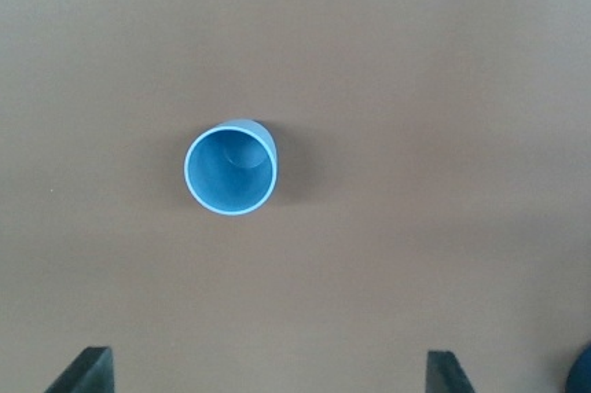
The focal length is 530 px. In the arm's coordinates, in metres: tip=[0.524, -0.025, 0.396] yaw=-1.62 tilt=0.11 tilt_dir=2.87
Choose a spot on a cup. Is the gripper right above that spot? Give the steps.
Cup: at (231, 168)
Going straight down, the gripper lands at: (304, 141)
Offset right in the picture ≈ -0.075 m
Offset up in the picture ≈ -0.025 m
Picture right, in the arm's axes = (cos(yaw), sin(yaw)) = (cos(-1.62), sin(-1.62)) = (-0.049, -0.999)
Picture up, in the arm's axes = (-sin(yaw), cos(yaw)) = (0.999, -0.049)
Move = offset right × picture right + offset up × picture up = -0.075 × (-0.049, -0.999) + (-0.025) × (0.999, -0.049) = (-0.021, 0.076) m
Goal = tip + move = (0.524, -0.025) + (-0.021, 0.076) = (0.503, 0.051) m
Length of the move = √((-0.021)² + 0.076²) = 0.079 m
Lined up (within 0.02 m)? 0.079 ≥ 0.02, so no
